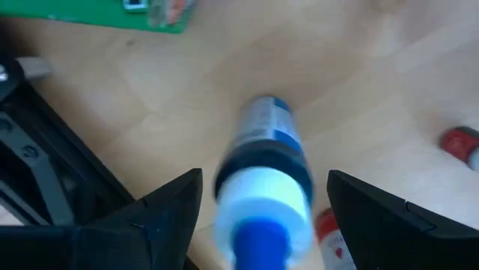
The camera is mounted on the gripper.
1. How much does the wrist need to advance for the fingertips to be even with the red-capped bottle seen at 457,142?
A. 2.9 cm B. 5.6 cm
A. 2.9 cm
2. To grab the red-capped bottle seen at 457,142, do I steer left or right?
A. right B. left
A. right
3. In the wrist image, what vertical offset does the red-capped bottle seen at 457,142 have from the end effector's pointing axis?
up 0.7 cm
